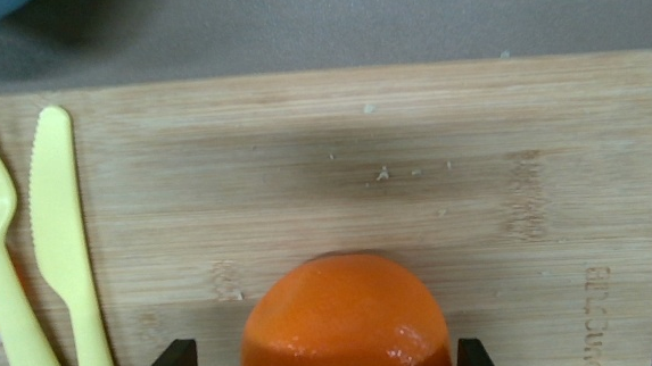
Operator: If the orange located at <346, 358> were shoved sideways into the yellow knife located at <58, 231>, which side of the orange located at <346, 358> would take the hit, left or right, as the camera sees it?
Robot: left
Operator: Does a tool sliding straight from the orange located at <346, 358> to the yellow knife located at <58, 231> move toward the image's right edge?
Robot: no
